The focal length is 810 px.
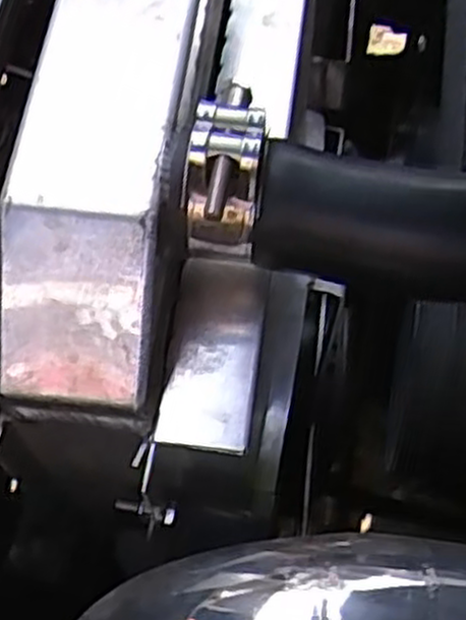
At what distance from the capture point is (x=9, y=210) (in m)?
0.248

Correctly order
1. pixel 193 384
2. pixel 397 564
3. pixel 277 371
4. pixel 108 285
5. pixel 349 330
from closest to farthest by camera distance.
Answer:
1. pixel 397 564
2. pixel 108 285
3. pixel 193 384
4. pixel 277 371
5. pixel 349 330

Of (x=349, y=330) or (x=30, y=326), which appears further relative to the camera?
(x=349, y=330)

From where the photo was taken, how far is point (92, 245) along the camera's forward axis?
0.247m

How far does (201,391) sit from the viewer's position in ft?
0.893

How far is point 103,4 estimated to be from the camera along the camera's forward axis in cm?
28.2

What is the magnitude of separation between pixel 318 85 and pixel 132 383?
0.327 m

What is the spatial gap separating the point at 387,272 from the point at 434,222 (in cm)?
2.2

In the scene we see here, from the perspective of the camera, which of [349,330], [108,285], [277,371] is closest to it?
[108,285]

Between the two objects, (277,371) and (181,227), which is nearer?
(181,227)

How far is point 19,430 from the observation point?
0.281 meters

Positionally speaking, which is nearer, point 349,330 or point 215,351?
point 215,351

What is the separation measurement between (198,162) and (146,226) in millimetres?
24

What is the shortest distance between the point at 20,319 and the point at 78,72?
0.109 meters

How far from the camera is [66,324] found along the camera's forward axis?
0.252m

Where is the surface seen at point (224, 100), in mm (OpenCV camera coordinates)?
(-2, -63, 251)

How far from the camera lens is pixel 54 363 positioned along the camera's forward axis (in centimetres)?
25.5

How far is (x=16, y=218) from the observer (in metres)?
0.248

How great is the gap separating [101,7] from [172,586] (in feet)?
0.623

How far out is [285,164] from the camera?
25.6 centimetres

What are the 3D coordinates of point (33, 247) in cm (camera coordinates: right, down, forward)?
(-5.9, -1.8, 24.8)

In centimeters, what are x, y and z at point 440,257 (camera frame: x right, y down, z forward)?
(6.5, -1.7, 25.4)

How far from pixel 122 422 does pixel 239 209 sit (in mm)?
78
